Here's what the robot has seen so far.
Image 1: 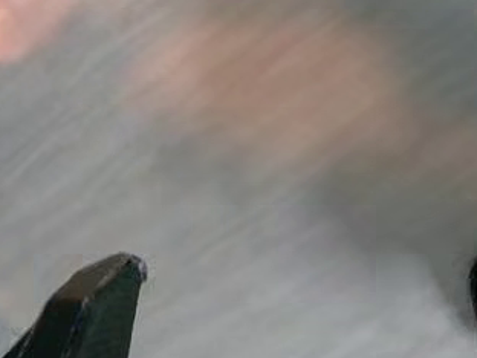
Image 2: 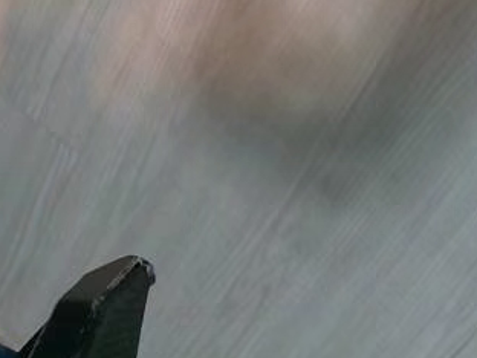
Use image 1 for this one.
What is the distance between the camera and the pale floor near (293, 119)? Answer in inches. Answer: 25.7
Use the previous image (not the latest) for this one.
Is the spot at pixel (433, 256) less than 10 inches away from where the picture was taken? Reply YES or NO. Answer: NO
